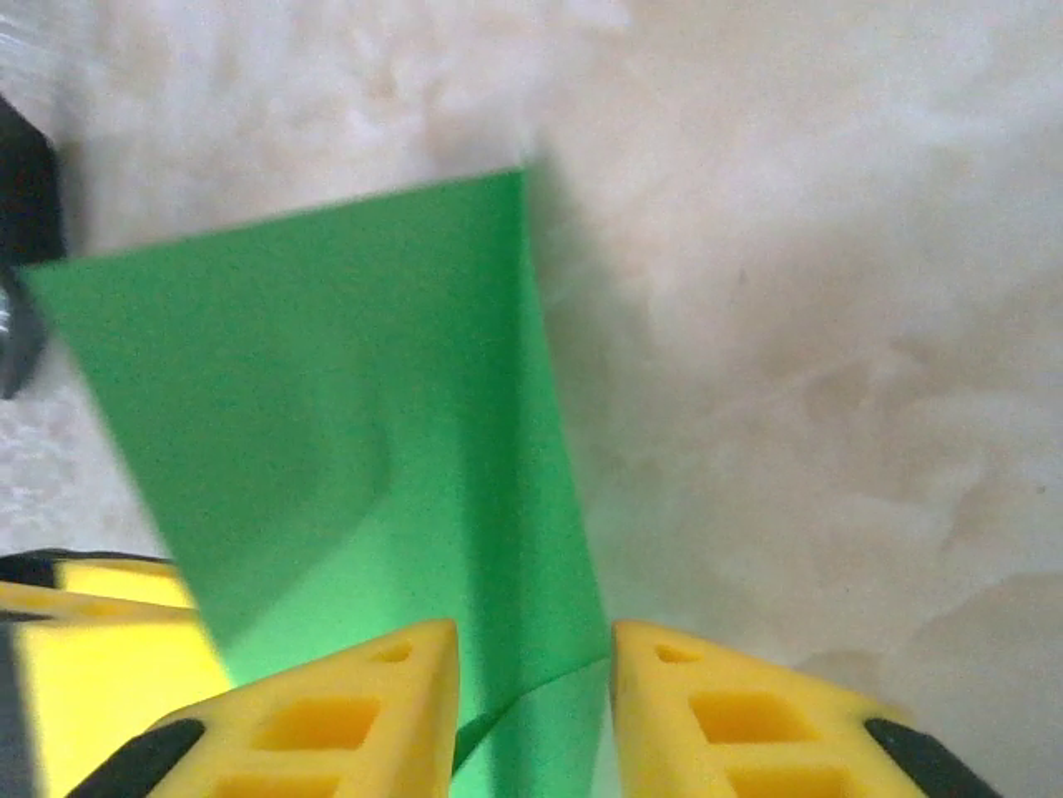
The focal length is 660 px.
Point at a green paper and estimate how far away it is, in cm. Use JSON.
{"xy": [323, 386], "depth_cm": 10.8}
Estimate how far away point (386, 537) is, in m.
0.12
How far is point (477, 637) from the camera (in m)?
0.12
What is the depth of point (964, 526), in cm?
8.4
